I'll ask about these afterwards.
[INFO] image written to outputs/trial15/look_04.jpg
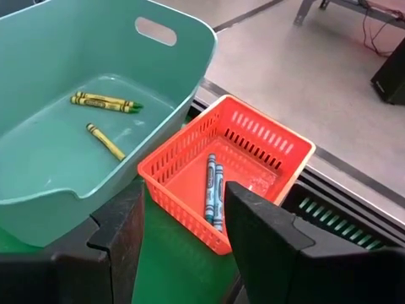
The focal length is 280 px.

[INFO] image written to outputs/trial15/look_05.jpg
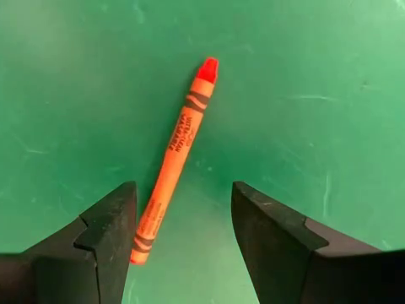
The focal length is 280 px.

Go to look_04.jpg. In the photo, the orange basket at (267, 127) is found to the right of the gripper.
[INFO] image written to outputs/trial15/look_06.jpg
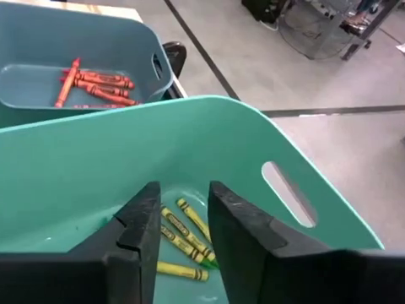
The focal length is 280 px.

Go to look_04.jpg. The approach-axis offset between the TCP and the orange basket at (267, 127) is 20cm.
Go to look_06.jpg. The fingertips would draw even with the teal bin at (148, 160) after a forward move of 13cm.
